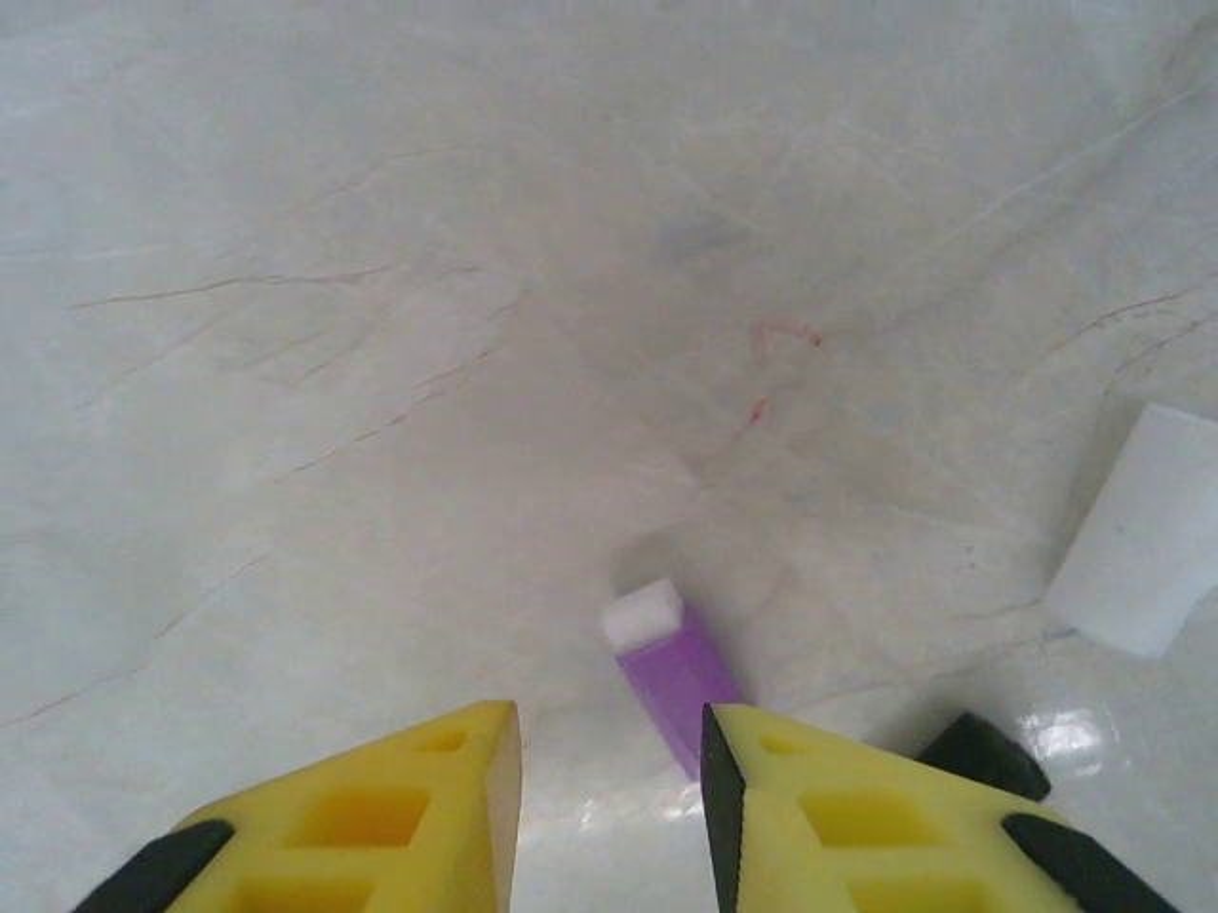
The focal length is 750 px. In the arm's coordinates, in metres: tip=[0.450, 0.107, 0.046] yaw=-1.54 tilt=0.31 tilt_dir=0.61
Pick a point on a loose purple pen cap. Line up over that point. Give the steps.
Loose purple pen cap: at (676, 676)
Spot straight below the gripper: (638, 654)
Error right in the picture ~ 0.006 m
Error up in the picture ~ -0.002 m
Picture right, in the arm's axes = (cos(yaw), sin(yaw)) = (cos(-1.54), sin(-1.54)) = (0.031, -1.000)
Picture up, in the arm's axes = (-sin(yaw), cos(yaw)) = (1.000, 0.031)
Move = error right * picture right + error up * picture up = 0.006 * (0.031, -1.000) + (-0.002) * (1.000, 0.031) = (-0.002, -0.006) m
Goal = tip + move = (0.450, 0.107) + (-0.002, -0.006) = (0.448, 0.101) m
Length of the move = sqrt((-0.002)**2 + (-0.006)**2) = 0.006 m
Lined up already (within 0.02 m)? 0.006 < 0.02, so yes
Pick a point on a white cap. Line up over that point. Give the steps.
White cap: at (1139, 533)
Spot straight below the gripper: (638, 654)
Error right in the picture ~ 0.066 m
Error up in the picture ~ 0.024 m
Picture right, in the arm's axes = (cos(yaw), sin(yaw)) = (cos(-1.54), sin(-1.54)) = (0.031, -1.000)
Picture up, in the arm's axes = (-sin(yaw), cos(yaw)) = (1.000, 0.031)
Move = error right * picture right + error up * picture up = 0.066 * (0.031, -1.000) + 0.024 * (1.000, 0.031) = (0.026, -0.065) m
Goal = tip + move = (0.450, 0.107) + (0.026, -0.065) = (0.476, 0.042) m
Length of the move = sqrt(0.026**2 + (-0.065)**2) = 0.070 m
Lined up already (within 0.02 m)? 0.070 >= 0.02, so no
